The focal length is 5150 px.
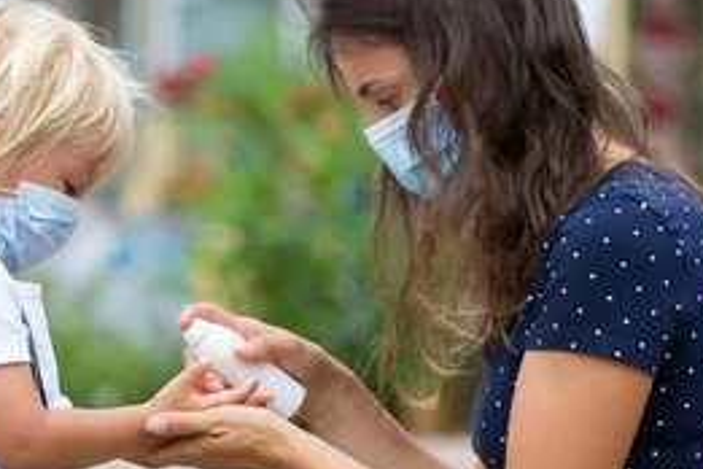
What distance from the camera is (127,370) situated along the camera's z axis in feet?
45.2

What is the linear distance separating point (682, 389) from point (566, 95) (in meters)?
0.32

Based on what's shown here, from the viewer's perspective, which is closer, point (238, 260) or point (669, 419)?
point (669, 419)

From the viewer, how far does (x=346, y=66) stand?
17.2 feet

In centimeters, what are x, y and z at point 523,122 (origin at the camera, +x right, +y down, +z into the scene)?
(17, -11, 512)

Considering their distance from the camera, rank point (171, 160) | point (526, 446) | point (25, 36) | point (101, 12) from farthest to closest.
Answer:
point (101, 12) > point (171, 160) > point (25, 36) > point (526, 446)

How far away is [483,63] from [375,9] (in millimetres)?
143

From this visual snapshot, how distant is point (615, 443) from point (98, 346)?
9126 millimetres

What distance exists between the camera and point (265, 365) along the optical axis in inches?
221

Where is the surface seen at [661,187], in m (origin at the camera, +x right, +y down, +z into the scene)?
(0.31, -0.05, 5.11)

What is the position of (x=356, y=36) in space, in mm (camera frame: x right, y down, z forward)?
(5, -199, 5187)

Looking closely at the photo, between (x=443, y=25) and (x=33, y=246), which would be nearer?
(x=443, y=25)

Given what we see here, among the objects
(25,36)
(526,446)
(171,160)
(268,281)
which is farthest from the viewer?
(171,160)

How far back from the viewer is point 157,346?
14.1 m

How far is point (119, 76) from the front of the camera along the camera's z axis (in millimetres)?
6058

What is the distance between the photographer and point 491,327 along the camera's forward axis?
5.21 metres

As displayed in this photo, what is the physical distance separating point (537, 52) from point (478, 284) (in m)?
0.28

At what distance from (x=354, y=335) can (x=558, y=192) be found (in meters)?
8.40

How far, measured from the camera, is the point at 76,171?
19.8 ft

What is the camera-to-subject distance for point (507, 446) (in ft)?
16.5

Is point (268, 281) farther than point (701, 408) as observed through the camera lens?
Yes

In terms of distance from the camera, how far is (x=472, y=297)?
5247mm

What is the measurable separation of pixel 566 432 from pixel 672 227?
26 cm
